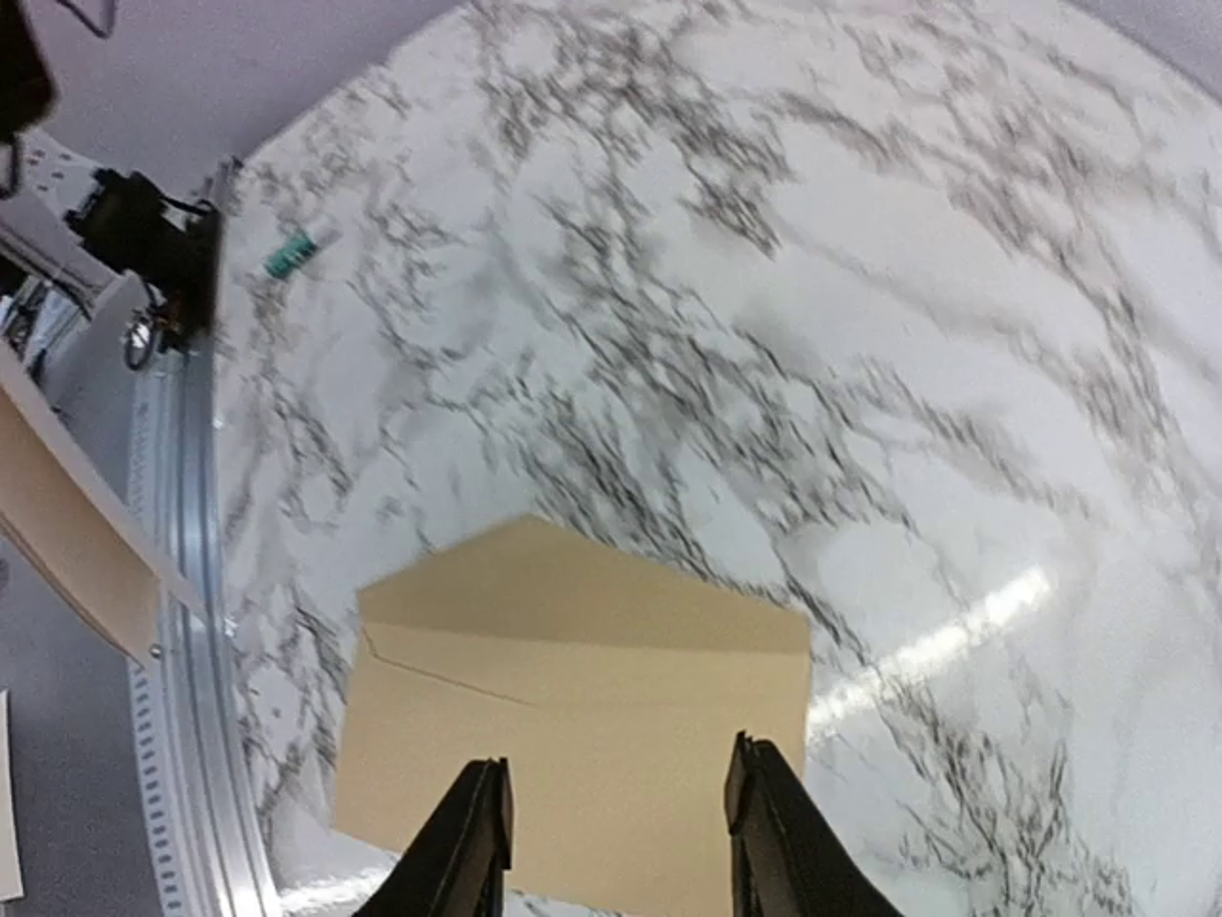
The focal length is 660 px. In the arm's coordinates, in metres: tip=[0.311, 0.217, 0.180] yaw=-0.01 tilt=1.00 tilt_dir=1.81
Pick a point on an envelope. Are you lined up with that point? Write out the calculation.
Envelope: pixel (548, 650)
Going straight down, the gripper lands at: (748, 783)
Gap right in the image ≈ -0.081 m
Gap up in the image ≈ 0.060 m
Image right, in the arm's axes = (cos(yaw), sin(yaw)) = (cos(-0.01), sin(-0.01)) = (1.000, -0.010)
Image up, in the arm's axes = (-sin(yaw), cos(yaw)) = (0.010, 1.000)
Move = gap right × image right + gap up × image up = -0.081 × (1.000, -0.010) + 0.060 × (0.010, 1.000) = (-0.080, 0.061) m
New position = tip + move = (0.311, 0.217) + (-0.080, 0.061) = (0.231, 0.278) m
Length of the move = √((-0.080)² + 0.061²) = 0.101 m
Lined up (within 0.02 m)? 0.101 ≥ 0.02, so no
